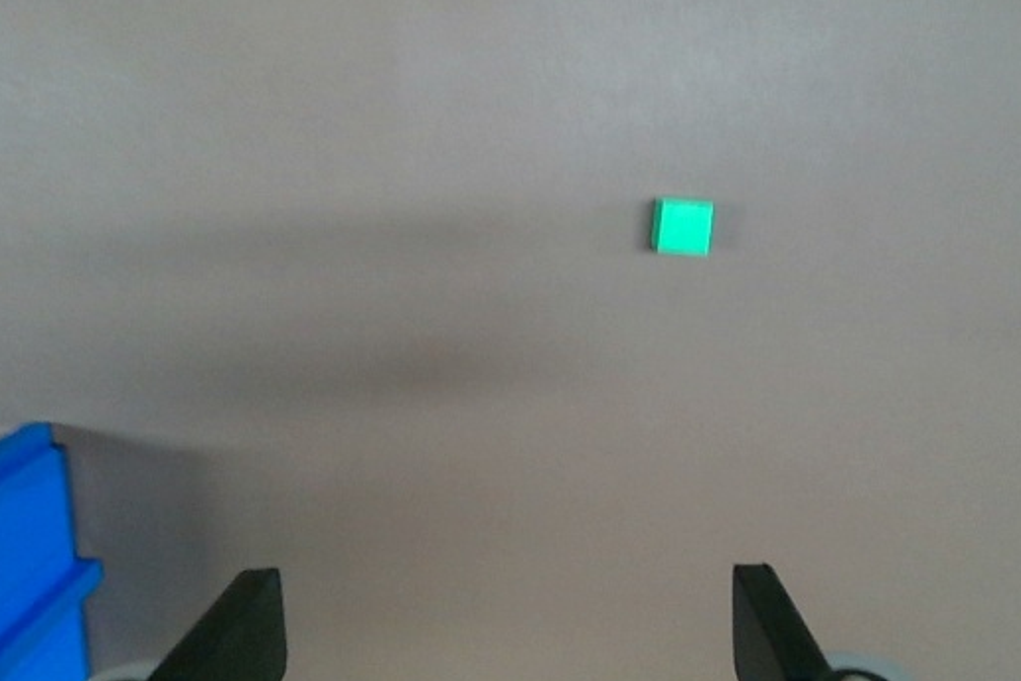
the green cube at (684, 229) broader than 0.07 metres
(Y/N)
N.
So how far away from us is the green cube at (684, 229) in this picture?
536 millimetres.
